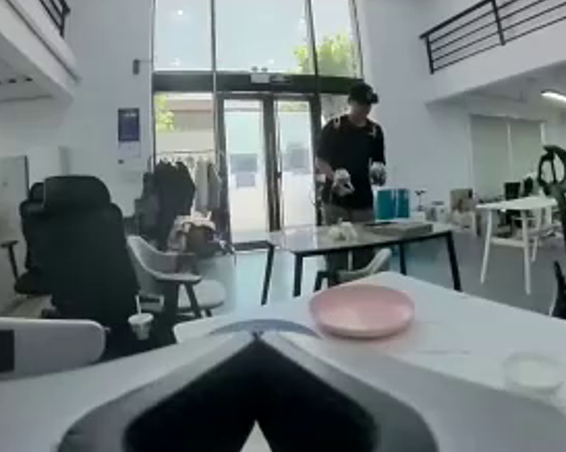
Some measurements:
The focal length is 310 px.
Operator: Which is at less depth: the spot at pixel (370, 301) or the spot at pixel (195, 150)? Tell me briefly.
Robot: That would be the spot at pixel (370, 301).
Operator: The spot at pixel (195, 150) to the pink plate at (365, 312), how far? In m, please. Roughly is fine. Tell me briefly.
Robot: About 3.9 m apart.
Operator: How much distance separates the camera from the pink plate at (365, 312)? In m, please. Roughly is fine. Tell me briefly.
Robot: About 0.8 m.
